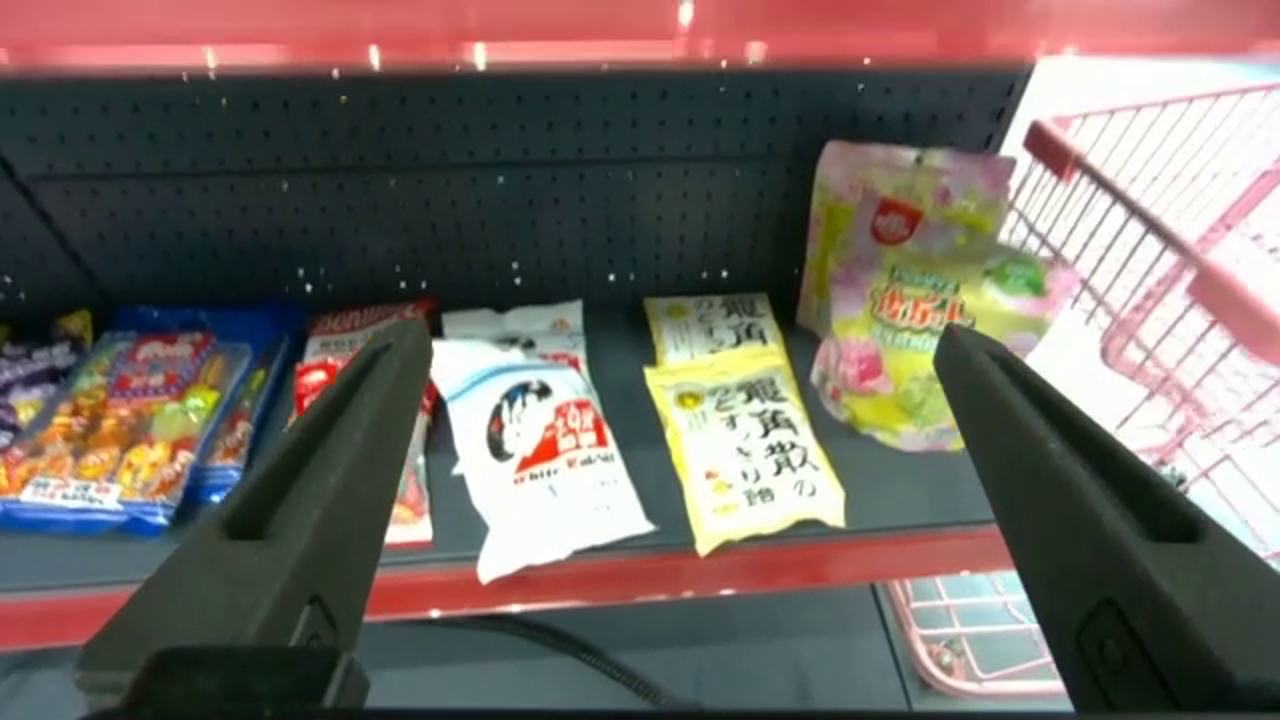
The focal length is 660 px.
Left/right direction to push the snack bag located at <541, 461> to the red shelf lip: left.
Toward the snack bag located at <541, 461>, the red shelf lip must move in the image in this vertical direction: up.
